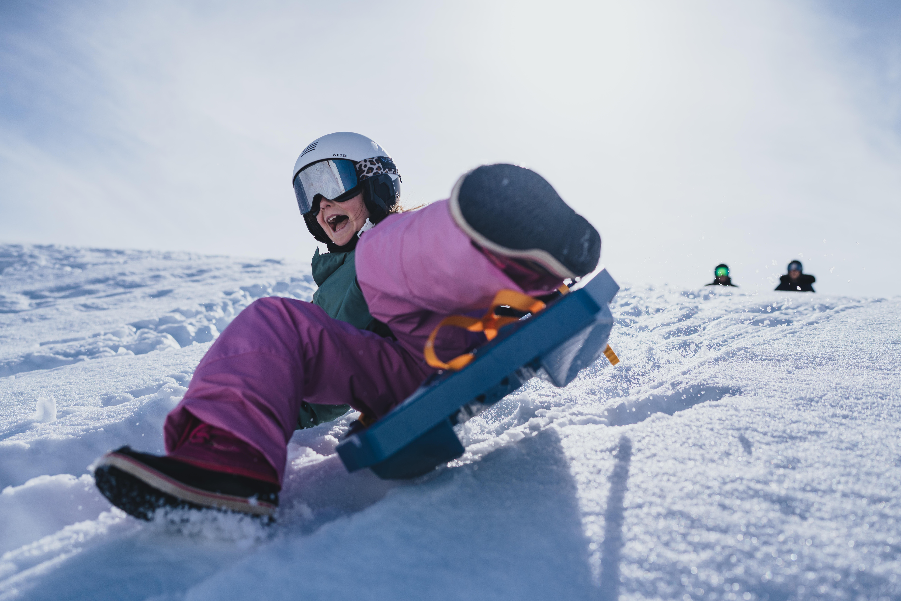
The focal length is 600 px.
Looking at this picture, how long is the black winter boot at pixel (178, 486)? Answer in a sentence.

The estimated length of the black winter boot at pixel (178, 486) is 0.7 feet.

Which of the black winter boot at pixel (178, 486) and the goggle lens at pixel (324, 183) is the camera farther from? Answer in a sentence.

Of the pair the black winter boot at pixel (178, 486) and the goggle lens at pixel (324, 183), the one farther out is the goggle lens.

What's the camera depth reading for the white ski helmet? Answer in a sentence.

Measured from the camera, the white ski helmet is 4.9 feet away.

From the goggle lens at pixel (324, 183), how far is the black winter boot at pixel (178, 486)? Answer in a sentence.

The goggle lens at pixel (324, 183) and the black winter boot at pixel (178, 486) are 3.2 feet apart.

